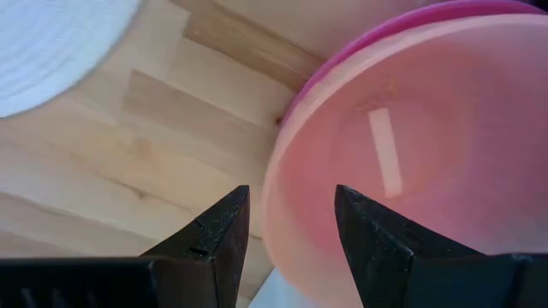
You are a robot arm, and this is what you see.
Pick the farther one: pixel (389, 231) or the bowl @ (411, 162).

It's the bowl @ (411, 162).

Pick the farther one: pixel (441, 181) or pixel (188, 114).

It's pixel (441, 181).

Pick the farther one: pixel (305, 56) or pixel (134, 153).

It's pixel (134, 153).

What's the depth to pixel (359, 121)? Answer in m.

Looks like 0.184 m.

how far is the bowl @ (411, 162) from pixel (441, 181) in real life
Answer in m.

About 0.029 m apart.

